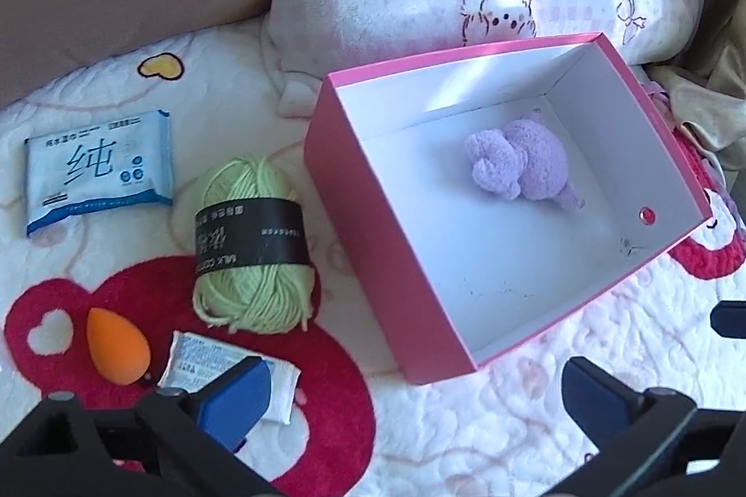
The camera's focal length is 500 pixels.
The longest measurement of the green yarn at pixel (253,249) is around 114 mm.
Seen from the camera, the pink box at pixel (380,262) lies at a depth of 320 mm.
